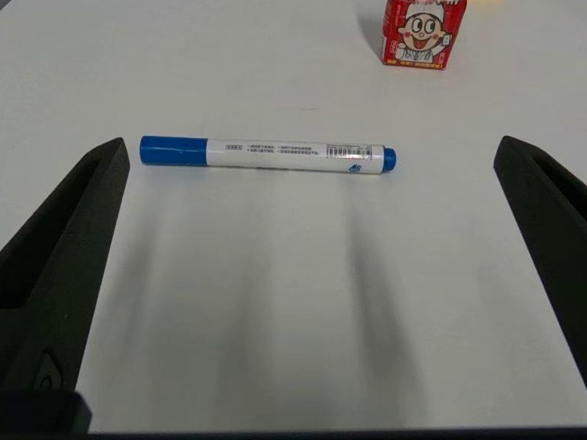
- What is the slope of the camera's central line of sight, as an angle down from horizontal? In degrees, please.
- ~47 deg
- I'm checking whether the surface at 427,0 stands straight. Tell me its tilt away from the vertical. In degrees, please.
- ~6 deg
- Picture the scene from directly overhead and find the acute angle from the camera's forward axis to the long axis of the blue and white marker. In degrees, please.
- ~89 deg
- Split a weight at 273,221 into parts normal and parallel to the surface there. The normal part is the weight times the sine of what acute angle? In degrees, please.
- ~90 deg
